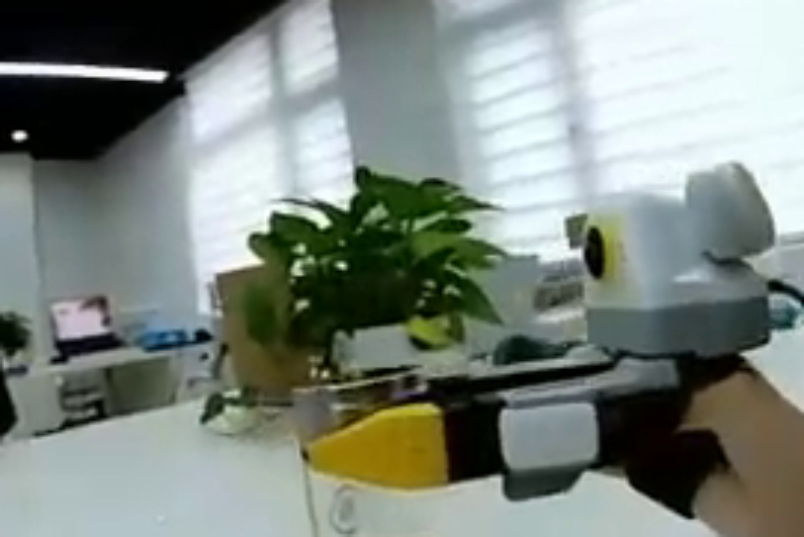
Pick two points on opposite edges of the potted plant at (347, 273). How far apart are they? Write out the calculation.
True size ≈ 34.5 cm
Opposite edges: (247, 301), (479, 237)
Apparent size = √((479 - 247)² + (301 - 237)²) = 241 px
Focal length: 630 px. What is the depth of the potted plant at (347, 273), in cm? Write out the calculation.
Depth = focal length · true size / apparent size = 630 · 34.5 / 241 = 90.2 cm
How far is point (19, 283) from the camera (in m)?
4.646
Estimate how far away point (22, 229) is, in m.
4.745
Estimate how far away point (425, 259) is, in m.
0.865
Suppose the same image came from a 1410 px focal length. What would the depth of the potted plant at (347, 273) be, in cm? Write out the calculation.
Depth = focal length · true size / apparent size = 1410 · 34.5 / 241 = 201.8 cm
